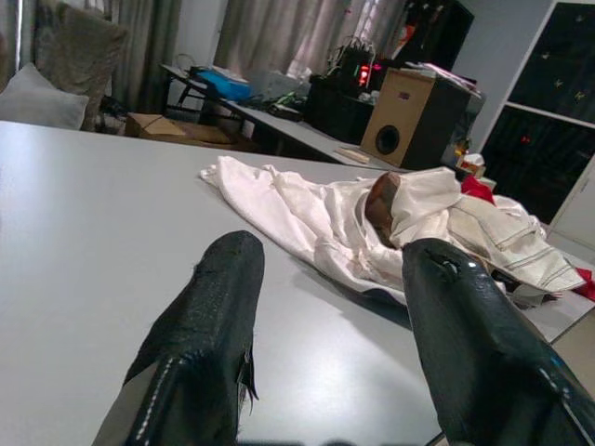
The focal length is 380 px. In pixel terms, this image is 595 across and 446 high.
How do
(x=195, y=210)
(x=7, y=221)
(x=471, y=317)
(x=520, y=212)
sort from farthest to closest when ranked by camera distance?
(x=520, y=212) → (x=195, y=210) → (x=7, y=221) → (x=471, y=317)

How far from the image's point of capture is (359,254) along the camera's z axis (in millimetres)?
465

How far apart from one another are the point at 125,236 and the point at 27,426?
0.23 metres

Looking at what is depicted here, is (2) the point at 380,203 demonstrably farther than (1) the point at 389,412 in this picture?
Yes

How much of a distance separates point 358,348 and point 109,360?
0.705 feet

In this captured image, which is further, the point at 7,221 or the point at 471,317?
the point at 7,221

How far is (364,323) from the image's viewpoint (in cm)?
40.8

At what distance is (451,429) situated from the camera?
74 mm

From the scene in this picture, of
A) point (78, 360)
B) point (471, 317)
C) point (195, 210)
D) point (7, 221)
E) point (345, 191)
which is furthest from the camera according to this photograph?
point (345, 191)

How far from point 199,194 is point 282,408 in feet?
1.29

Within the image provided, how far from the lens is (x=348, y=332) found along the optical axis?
1.257 ft

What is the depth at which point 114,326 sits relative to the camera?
0.29 m

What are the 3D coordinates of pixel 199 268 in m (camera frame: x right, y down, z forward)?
(-0.022, 0.009, 0.081)

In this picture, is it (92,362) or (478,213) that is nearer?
(92,362)

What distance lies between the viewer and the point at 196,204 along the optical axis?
0.55 m

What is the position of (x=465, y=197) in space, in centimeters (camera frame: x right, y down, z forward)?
(29.3, -5.0, 67.2)

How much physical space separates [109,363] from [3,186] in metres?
0.29

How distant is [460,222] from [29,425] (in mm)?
568

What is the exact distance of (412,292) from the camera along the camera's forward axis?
93mm

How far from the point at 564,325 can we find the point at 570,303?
136mm

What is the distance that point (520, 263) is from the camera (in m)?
0.57

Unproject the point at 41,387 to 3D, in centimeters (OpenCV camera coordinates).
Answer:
(-15.6, 9.8, 22.8)

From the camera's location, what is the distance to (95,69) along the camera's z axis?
4.046ft
